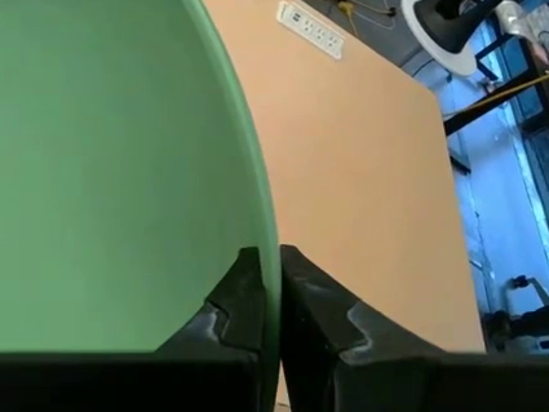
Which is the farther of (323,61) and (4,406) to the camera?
(323,61)

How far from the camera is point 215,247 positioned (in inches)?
5.09

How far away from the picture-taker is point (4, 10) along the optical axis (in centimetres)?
14.1

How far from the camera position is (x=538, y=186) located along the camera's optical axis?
3.32 m

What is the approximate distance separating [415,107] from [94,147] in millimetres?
1084

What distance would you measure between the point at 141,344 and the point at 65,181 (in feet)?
0.23

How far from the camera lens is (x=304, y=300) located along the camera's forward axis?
7.6cm

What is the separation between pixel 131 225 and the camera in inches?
5.83

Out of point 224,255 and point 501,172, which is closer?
point 224,255

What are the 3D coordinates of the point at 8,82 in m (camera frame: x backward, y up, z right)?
(-0.153, 0.049, -0.105)

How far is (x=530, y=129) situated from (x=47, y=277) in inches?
156.44

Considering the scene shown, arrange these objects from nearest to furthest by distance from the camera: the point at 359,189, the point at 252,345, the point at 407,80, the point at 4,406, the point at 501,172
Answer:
the point at 4,406, the point at 252,345, the point at 359,189, the point at 407,80, the point at 501,172

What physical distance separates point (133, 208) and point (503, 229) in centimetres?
303.2

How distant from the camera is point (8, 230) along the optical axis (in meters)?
0.17

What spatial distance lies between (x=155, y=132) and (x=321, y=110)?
0.76 metres

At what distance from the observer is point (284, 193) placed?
0.70 m

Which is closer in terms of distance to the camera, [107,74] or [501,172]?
[107,74]

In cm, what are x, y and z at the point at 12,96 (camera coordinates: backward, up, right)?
(-15.4, 4.4, -10.4)

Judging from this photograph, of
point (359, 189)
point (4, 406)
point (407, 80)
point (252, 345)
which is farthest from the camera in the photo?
point (407, 80)

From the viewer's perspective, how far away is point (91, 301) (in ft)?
0.53

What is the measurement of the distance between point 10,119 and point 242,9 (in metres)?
0.79

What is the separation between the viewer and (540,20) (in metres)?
1.89

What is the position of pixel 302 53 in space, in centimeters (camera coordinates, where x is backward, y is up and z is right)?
(-91.0, 32.8, 5.8)
